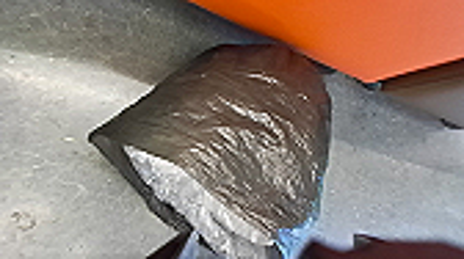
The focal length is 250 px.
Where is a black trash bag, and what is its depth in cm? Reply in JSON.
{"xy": [216, 144], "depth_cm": 25.3}
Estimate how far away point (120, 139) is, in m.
0.252
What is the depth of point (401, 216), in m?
0.729
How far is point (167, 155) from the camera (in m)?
0.234
